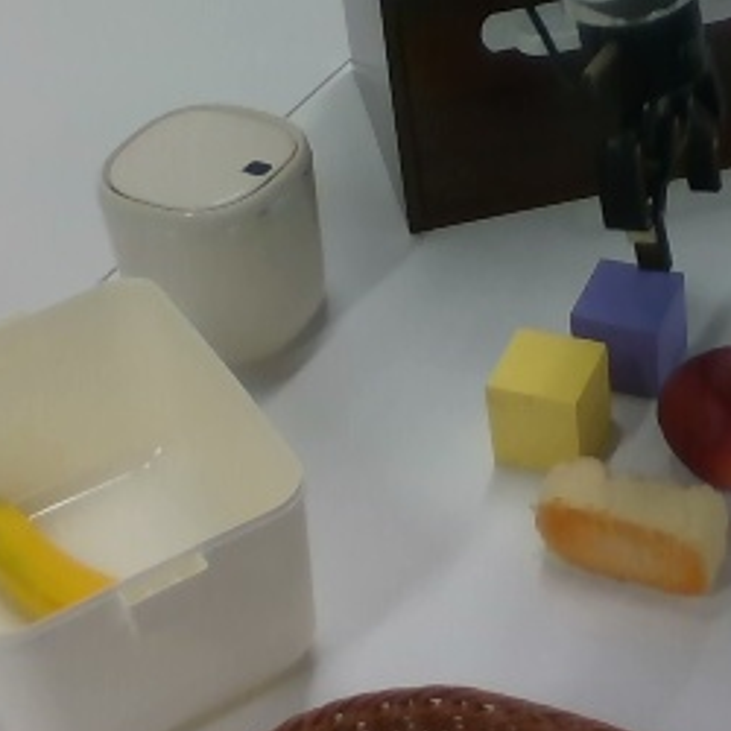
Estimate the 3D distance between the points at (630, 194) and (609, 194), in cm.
1.4
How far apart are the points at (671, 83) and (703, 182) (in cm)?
13.9
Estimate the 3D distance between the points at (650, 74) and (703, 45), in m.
0.041
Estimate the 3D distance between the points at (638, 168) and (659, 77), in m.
0.055
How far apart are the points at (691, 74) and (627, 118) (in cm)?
4.7
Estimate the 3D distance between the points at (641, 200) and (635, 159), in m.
0.027
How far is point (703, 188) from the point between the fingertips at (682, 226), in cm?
4.4
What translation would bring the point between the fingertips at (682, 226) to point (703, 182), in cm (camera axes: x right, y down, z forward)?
1.7, -2.7, 3.0
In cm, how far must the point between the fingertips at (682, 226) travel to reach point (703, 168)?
4.7
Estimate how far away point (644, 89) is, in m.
1.055
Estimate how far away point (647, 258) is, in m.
1.098
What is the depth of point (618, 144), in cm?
104.8
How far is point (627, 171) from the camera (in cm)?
104.9
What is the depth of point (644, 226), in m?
1.062
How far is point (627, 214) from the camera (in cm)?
106.7
